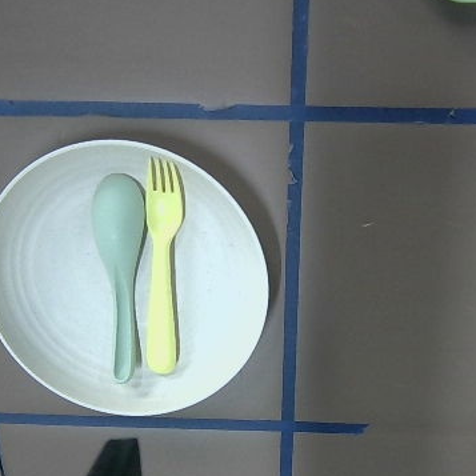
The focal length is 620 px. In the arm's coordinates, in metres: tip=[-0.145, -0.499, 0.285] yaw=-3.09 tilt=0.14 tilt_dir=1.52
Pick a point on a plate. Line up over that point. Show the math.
Plate: pixel (47, 294)
Where the gripper would land: (312, 215)
Gap right in the picture ≈ -0.190 m
Gap up in the picture ≈ -0.053 m
Picture right, in the arm's axes = (cos(yaw), sin(yaw)) = (cos(-3.09), sin(-3.09)) = (-0.999, -0.052)
Picture up, in the arm's axes = (-sin(yaw), cos(yaw)) = (0.052, -0.999)
Move = gap right × picture right + gap up × picture up = -0.190 × (-0.999, -0.052) + (-0.053) × (0.052, -0.999) = (0.187, 0.063) m
Goal = tip + move = (-0.145, -0.499) + (0.187, 0.063) = (0.042, -0.436) m
Distance to move = √(0.187² + 0.063²) = 0.197 m
Lined up already (within 0.02 m)? 0.197 ≥ 0.02, so no
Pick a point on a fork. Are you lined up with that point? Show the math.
Fork: pixel (166, 204)
Where the gripper would land: (312, 215)
Gap right in the picture ≈ -0.097 m
Gap up in the picture ≈ 0.012 m
Picture right, in the arm's axes = (cos(yaw), sin(yaw)) = (cos(-3.09), sin(-3.09)) = (-0.999, -0.052)
Picture up, in the arm's axes = (-sin(yaw), cos(yaw)) = (0.052, -0.999)
Move = gap right × picture right + gap up × picture up = -0.097 × (-0.999, -0.052) + 0.012 × (0.052, -0.999) = (0.098, -0.007) m
Goal = tip + move = (-0.145, -0.499) + (0.098, -0.007) = (-0.047, -0.506) m
Distance to move = √(0.098² + (-0.007)²) = 0.098 m
Lined up (within 0.02 m)? 0.098 ≥ 0.02, so no
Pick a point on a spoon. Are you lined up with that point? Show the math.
Spoon: pixel (118, 200)
Where the gripper would land: (312, 215)
Gap right in the picture ≈ -0.128 m
Gap up in the picture ≈ 0.016 m
Picture right, in the arm's axes = (cos(yaw), sin(yaw)) = (cos(-3.09), sin(-3.09)) = (-0.999, -0.052)
Picture up, in the arm's axes = (-sin(yaw), cos(yaw)) = (0.052, -0.999)
Move = gap right × picture right + gap up × picture up = -0.128 × (-0.999, -0.052) + 0.016 × (0.052, -0.999) = (0.129, -0.009) m
Goal = tip + move = (-0.145, -0.499) + (0.129, -0.009) = (-0.016, -0.508) m
Distance to move = √(0.129² + (-0.009)²) = 0.129 m
Lined up (within 0.02 m)? 0.129 ≥ 0.02, so no
